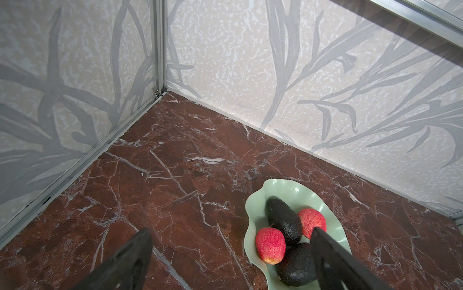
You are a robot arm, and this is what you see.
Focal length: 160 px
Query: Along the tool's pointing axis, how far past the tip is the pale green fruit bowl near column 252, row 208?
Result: 182 mm
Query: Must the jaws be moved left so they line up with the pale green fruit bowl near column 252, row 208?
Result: No
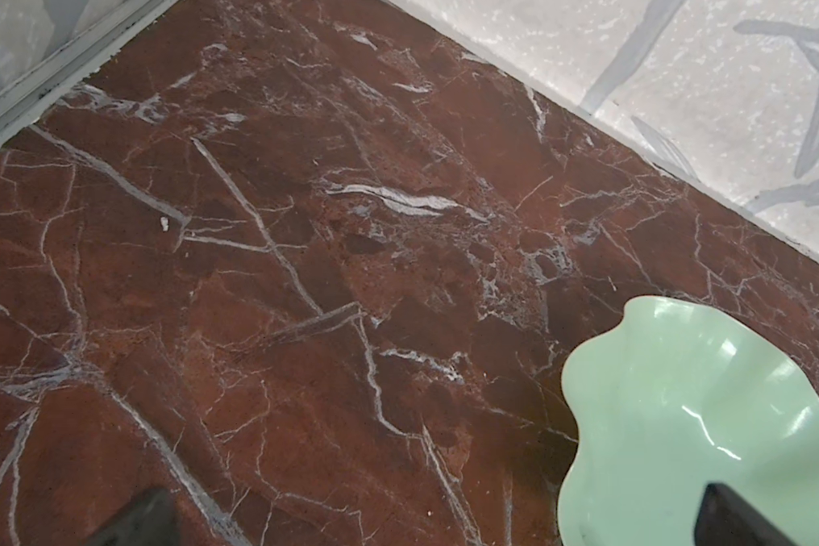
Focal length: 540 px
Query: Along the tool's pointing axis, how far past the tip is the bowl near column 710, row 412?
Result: 211 mm
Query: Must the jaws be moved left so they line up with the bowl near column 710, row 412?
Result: No
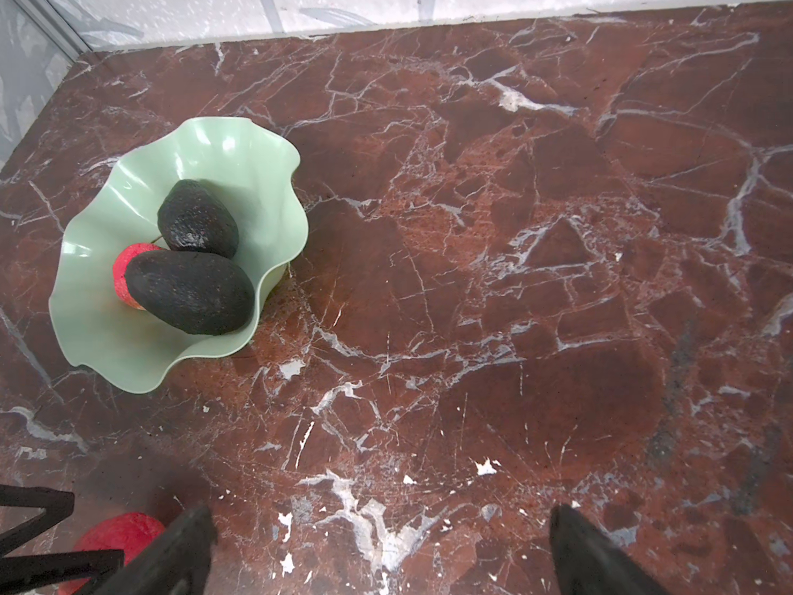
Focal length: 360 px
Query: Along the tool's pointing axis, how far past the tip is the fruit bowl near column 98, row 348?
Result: 178 mm
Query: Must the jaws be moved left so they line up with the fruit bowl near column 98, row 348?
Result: Yes
